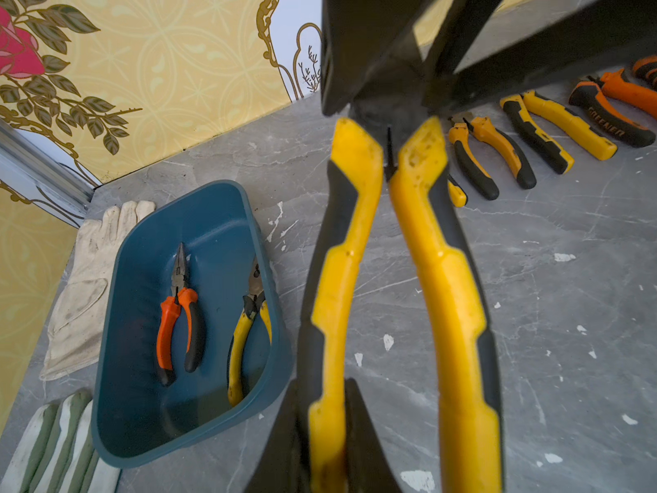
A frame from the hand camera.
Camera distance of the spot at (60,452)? 26 centimeters.
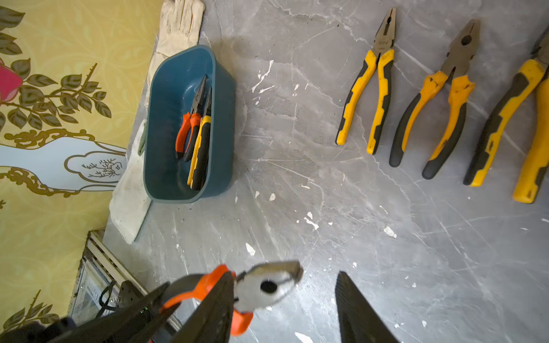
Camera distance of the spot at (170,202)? 31 centimeters.
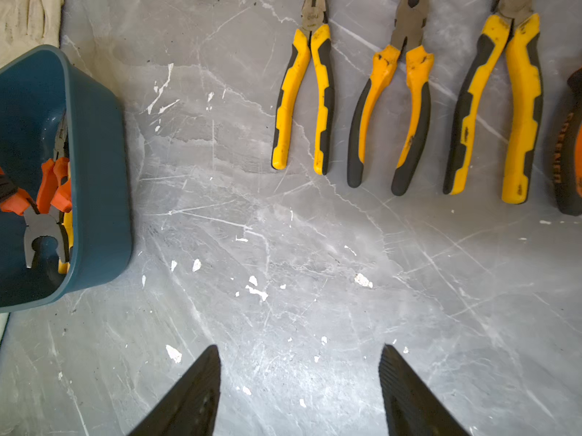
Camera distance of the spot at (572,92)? 17 centimeters.
